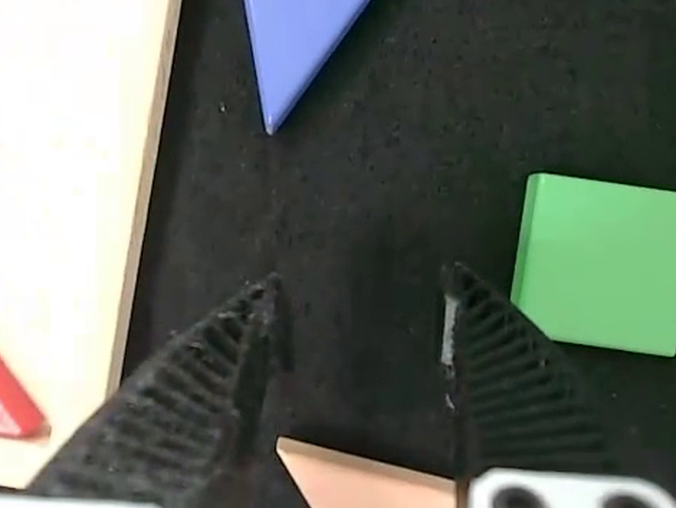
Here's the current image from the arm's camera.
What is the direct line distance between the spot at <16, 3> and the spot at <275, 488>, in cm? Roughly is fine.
12 centimetres
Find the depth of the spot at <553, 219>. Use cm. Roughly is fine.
14 centimetres
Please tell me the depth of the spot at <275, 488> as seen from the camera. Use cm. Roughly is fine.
15 centimetres
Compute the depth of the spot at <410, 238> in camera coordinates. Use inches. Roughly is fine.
6 inches
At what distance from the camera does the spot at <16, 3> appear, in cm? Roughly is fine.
14 centimetres
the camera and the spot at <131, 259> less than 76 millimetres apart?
no
